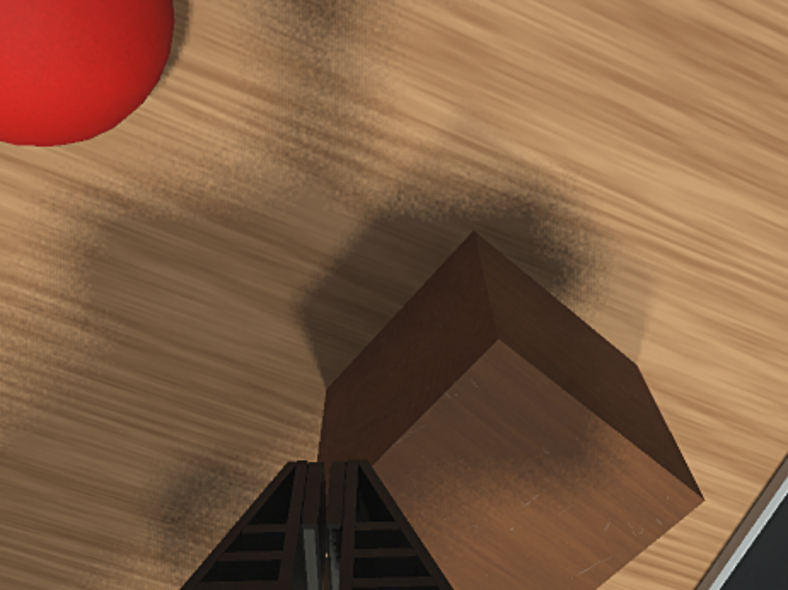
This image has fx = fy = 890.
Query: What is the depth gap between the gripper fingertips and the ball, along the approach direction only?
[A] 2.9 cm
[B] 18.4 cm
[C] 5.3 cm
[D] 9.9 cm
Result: C
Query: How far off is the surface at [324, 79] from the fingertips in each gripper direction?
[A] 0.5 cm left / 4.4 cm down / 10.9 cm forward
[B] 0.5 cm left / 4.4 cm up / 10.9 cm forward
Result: B
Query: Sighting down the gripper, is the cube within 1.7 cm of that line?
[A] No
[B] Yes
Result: A
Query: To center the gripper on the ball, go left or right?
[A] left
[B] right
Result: A
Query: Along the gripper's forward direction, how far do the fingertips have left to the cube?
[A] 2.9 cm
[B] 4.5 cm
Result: B
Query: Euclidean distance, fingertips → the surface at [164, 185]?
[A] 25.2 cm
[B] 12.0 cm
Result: B
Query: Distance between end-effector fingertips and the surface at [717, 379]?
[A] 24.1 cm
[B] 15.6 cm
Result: B
